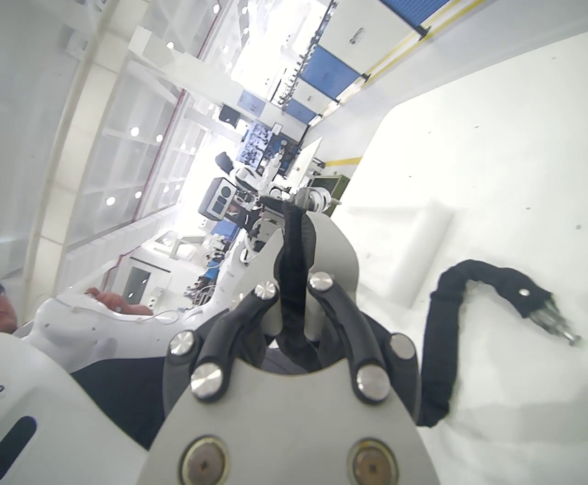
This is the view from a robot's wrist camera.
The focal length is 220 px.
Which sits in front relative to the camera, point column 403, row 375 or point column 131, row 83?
Point column 403, row 375 and point column 131, row 83 differ in depth, and the closer of them is point column 403, row 375.
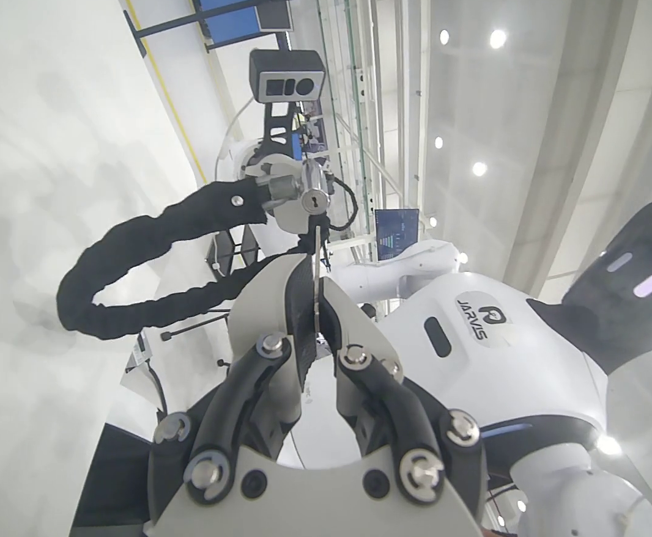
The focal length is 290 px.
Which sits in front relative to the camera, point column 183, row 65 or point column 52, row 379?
Point column 183, row 65 and point column 52, row 379 differ in depth, and the closer of them is point column 52, row 379.
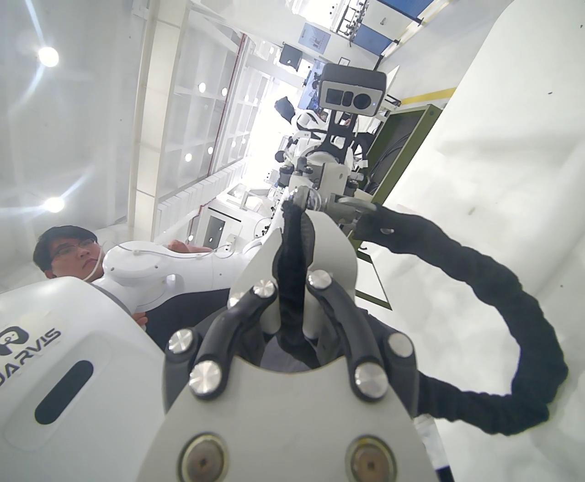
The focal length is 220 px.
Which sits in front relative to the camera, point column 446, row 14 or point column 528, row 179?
Point column 446, row 14 and point column 528, row 179 differ in depth, and the closer of them is point column 528, row 179.
